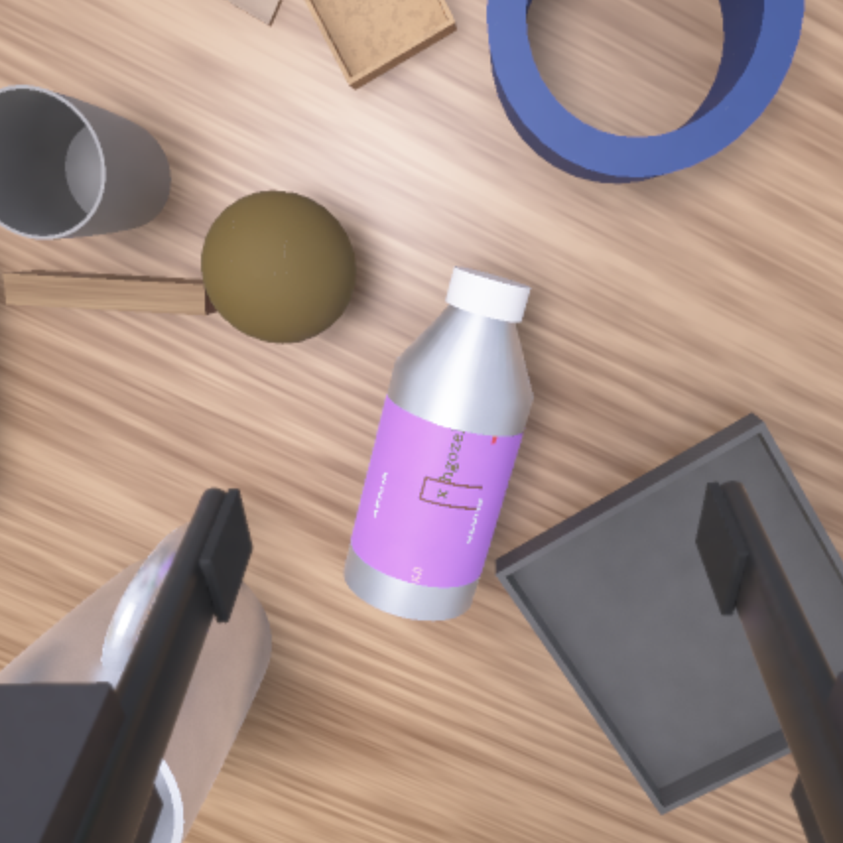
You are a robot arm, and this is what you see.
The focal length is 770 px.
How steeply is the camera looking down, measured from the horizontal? Around 74°.
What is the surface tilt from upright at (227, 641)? Around 2°.
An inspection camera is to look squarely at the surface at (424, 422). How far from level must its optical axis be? Around 69°.
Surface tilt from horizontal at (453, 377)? Around 31°.
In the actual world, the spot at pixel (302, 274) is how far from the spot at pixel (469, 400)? Around 0.073 m.
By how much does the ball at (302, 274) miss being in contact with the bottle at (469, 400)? Around 0.027 m.
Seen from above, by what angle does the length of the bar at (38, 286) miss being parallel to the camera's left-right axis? Around 2°.
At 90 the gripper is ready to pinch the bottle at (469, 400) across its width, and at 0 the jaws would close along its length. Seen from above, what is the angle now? Around 74°.
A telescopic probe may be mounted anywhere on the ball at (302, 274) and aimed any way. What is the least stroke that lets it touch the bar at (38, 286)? Around 0.005 m.
